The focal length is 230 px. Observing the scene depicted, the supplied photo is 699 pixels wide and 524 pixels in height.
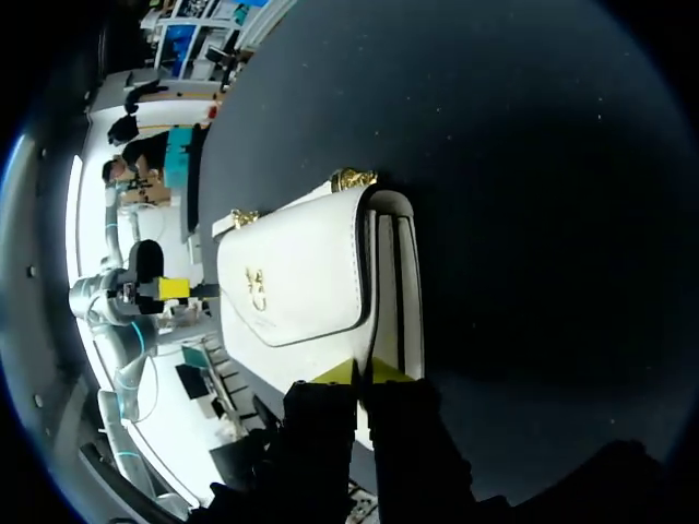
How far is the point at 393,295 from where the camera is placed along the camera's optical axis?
0.101 metres

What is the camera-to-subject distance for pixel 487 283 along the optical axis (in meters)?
0.090

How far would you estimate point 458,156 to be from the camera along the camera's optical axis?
8.9cm

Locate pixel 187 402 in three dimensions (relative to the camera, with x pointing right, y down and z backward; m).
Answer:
(-2.589, 1.940, -2.282)

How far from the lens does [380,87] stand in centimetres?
10.7

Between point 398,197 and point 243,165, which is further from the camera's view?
point 243,165

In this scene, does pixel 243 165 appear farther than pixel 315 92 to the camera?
Yes

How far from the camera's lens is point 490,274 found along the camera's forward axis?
8.8 cm

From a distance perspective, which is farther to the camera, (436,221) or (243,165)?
(243,165)

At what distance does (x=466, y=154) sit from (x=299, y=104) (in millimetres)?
162

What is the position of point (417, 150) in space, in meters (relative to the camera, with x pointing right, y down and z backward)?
(0.028, -0.060, -0.101)

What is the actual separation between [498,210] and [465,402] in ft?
0.323

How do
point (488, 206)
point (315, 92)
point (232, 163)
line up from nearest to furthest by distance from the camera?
point (488, 206), point (315, 92), point (232, 163)

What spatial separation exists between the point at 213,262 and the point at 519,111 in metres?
0.599

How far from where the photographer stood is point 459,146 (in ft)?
0.285

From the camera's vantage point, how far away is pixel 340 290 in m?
0.094

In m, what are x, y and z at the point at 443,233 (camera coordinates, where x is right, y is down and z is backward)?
(0.038, -0.018, -0.101)

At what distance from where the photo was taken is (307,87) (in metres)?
0.153

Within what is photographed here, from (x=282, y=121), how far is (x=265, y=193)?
0.259 feet

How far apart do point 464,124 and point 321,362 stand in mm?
137

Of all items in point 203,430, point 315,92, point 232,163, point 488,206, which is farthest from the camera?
point 203,430

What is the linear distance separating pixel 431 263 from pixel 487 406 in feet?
0.270

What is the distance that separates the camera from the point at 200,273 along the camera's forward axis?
2.381 meters
